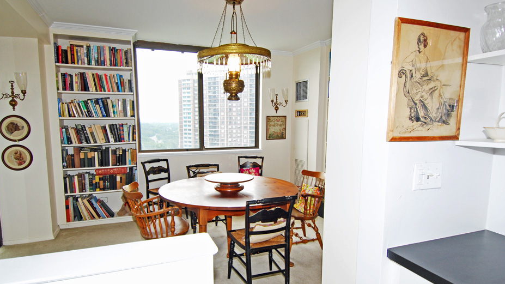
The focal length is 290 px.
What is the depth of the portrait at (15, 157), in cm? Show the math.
Endpoints: (1, 157), (32, 157)
Physical size ≈ 33.3 cm
Apparent size = 32 - 1 = 31 px
Distance from the camera = focal length · physical size / apparent size = 290 · 33.3 / 31 = 311.5 cm
